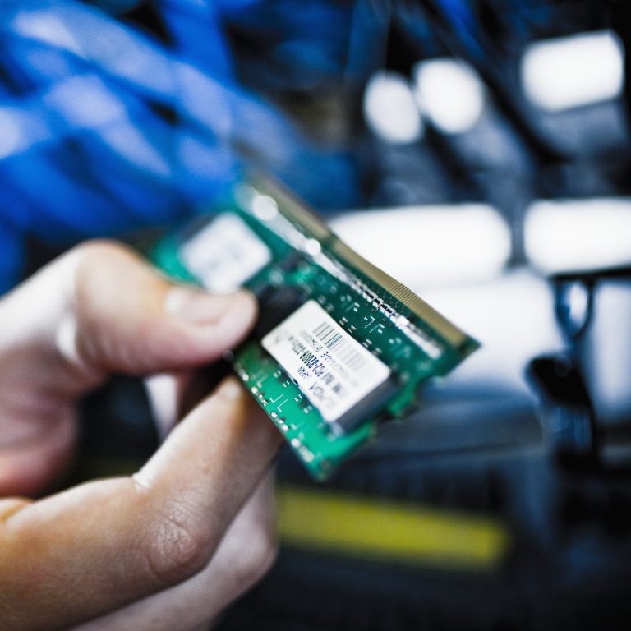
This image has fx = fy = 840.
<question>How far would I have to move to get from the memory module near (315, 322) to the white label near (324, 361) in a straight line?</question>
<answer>Around 0.010 m, point to point.</answer>
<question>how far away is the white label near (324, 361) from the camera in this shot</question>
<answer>Roughly 0.139 m.</answer>
